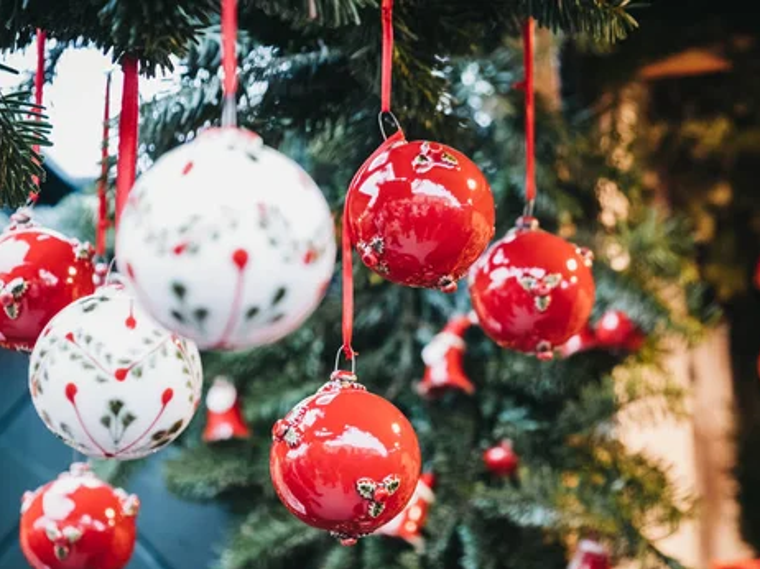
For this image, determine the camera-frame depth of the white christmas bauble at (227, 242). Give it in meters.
Approximately 0.676 m.
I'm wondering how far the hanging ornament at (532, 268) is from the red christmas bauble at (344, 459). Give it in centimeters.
Approximately 21.6 cm.
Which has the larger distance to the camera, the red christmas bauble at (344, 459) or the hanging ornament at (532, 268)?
The hanging ornament.
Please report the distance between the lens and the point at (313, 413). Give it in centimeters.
Approximately 82.5 cm.
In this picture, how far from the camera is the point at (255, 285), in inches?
Approximately 26.9 in.
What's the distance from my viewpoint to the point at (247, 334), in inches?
Approximately 27.5 in.
